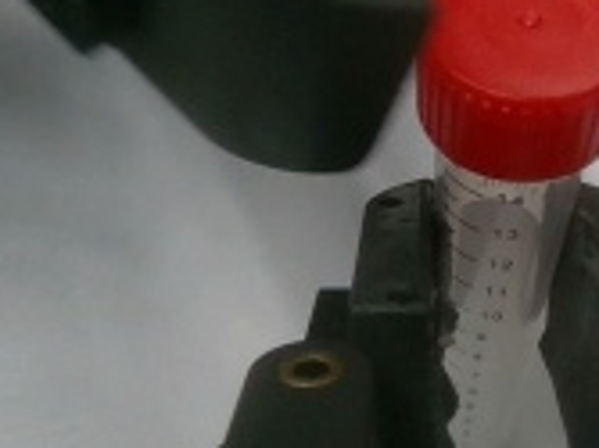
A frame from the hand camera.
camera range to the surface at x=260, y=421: 6.5cm
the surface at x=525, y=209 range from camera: 7.1cm
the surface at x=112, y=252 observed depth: 24.0cm
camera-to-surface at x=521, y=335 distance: 9.4cm
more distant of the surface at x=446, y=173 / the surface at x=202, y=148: the surface at x=202, y=148
